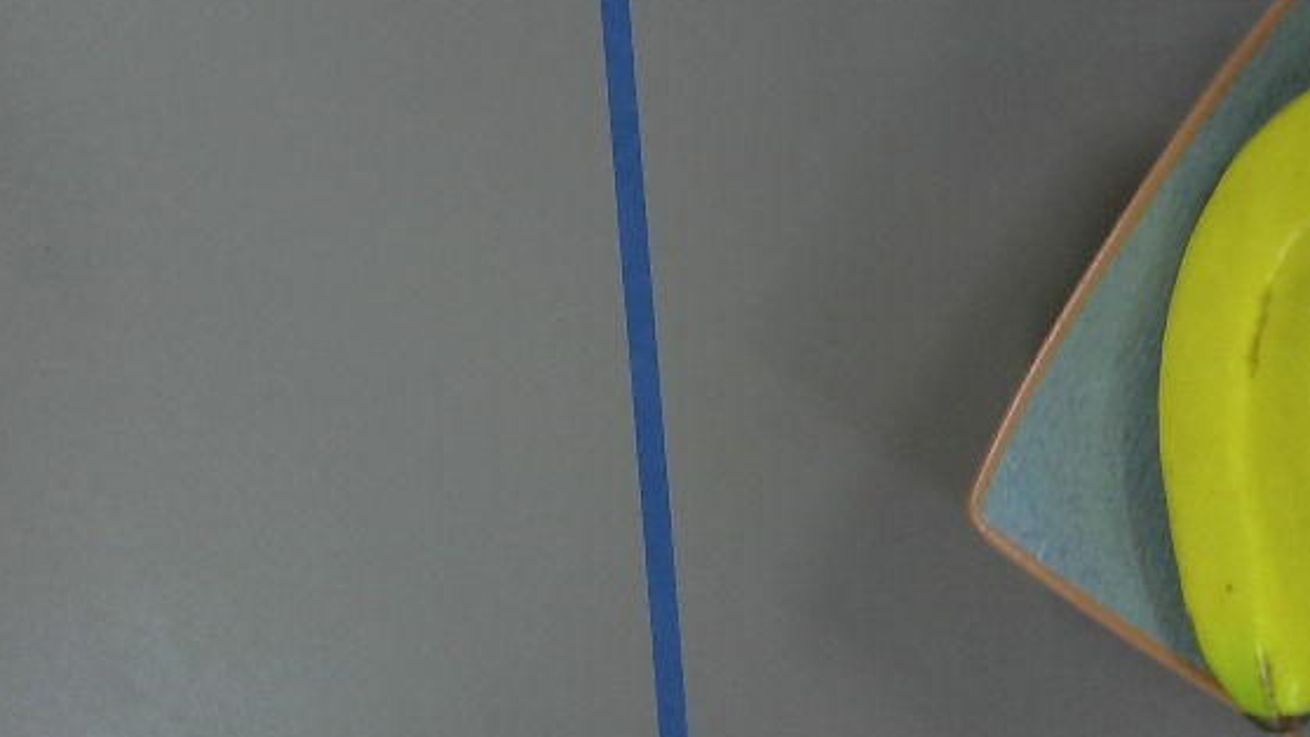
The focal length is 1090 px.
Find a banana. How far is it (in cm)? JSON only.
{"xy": [1245, 325], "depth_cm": 31.5}
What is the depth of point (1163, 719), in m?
0.389
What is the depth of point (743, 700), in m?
0.393
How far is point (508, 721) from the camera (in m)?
0.395
